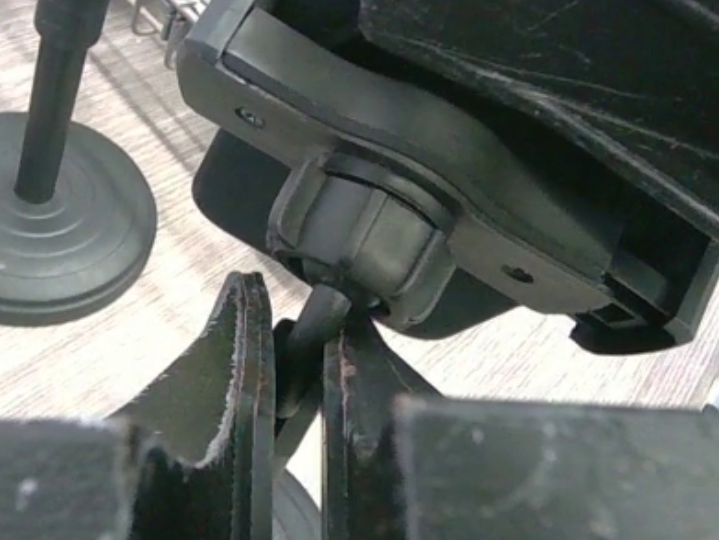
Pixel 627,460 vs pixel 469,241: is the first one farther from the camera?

no

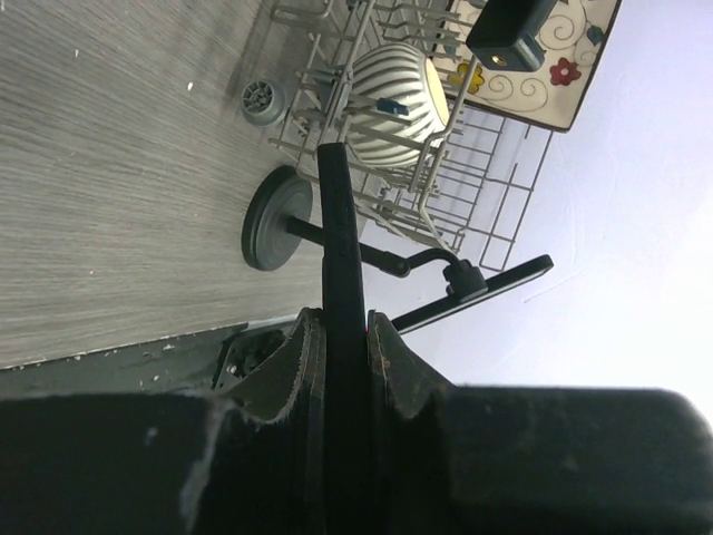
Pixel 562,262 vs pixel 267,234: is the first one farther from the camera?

yes

